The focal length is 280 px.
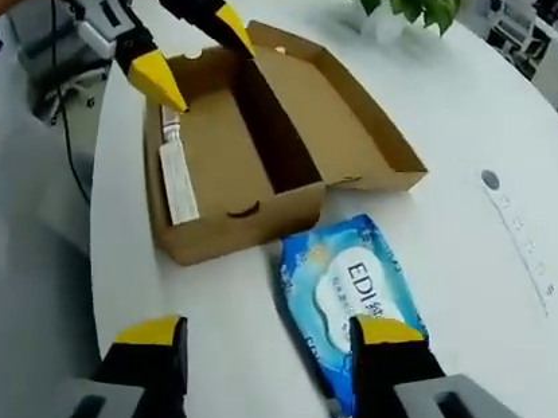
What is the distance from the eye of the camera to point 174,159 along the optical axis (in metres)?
0.293

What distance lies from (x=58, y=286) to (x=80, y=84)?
2.218m

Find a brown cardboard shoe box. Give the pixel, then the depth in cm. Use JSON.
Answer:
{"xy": [240, 147], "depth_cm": 38.3}

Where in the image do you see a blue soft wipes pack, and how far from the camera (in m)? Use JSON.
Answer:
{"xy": [354, 295], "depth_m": 0.249}

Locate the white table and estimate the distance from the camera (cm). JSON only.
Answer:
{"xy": [508, 147], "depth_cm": 41.2}

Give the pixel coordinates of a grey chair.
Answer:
(11, 254)

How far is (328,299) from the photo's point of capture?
0.818ft

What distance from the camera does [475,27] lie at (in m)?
2.529

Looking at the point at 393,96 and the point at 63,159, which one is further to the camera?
the point at 393,96

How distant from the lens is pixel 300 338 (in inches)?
10.42

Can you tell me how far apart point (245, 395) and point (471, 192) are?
40.0 cm

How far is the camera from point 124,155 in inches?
14.98

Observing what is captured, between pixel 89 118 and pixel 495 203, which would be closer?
pixel 495 203

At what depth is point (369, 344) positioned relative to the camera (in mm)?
86

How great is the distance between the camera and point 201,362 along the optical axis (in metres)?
0.248

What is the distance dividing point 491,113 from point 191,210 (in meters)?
0.616

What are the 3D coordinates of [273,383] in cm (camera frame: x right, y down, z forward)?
(-0.4, 17.2, 24.0)

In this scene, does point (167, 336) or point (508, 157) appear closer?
point (167, 336)

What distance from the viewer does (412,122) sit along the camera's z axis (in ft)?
1.394

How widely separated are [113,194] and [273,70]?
282 mm

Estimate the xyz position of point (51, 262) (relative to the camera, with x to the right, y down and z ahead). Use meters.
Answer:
(-0.288, 0.073, 0.271)
